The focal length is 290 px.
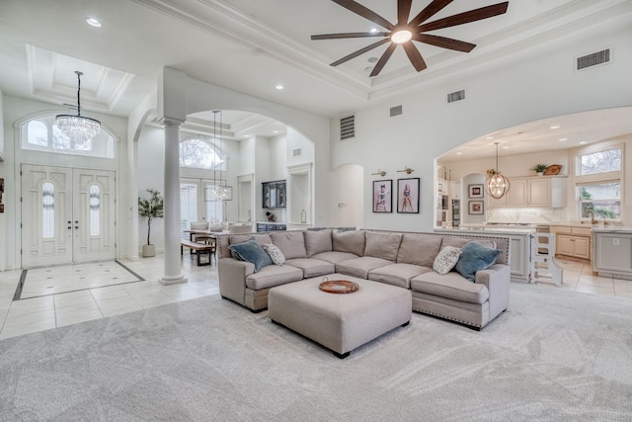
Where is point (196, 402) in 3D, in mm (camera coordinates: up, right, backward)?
(-1319, -826, -2023)

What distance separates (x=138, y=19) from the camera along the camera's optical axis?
3.60 m

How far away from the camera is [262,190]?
32.9 ft

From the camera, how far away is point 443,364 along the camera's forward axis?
8.30ft

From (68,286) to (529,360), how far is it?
21.8 ft

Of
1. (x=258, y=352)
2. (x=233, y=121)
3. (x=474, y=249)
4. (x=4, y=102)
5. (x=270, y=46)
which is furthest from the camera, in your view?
(x=233, y=121)

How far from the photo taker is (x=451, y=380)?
2.28m

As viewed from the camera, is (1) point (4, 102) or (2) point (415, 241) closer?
(2) point (415, 241)

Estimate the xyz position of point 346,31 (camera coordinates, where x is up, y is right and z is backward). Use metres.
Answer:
(2.62, 0.44, -4.28)

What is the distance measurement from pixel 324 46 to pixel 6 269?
25.9 feet

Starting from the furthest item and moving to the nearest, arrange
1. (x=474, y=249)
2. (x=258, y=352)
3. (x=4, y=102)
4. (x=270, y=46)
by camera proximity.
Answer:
(x=4, y=102), (x=270, y=46), (x=474, y=249), (x=258, y=352)

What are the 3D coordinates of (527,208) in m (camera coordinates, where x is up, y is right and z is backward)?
(0.09, 6.23, -8.65)

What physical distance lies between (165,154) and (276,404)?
4601 mm

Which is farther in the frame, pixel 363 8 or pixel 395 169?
pixel 395 169

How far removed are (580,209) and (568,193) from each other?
49 cm

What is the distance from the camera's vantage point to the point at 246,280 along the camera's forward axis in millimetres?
3844

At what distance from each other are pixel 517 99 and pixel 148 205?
8.82 meters

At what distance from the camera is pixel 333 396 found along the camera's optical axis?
2090 mm

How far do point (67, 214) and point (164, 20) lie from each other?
5829 millimetres

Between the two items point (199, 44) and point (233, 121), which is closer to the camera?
point (199, 44)

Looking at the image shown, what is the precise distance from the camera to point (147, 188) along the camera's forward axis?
8.52 metres

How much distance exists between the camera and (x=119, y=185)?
7.74 meters

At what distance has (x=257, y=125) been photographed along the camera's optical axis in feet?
29.8
